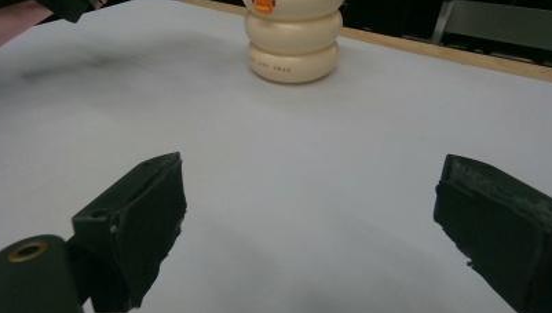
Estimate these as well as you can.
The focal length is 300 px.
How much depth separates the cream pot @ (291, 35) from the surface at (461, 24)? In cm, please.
That's about 115.9 centimeters.
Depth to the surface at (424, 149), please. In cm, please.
About 23.3 centimeters.
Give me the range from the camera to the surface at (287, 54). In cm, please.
Its depth is about 29.3 centimeters.
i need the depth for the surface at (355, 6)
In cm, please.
Somewhere near 189.8 centimeters.
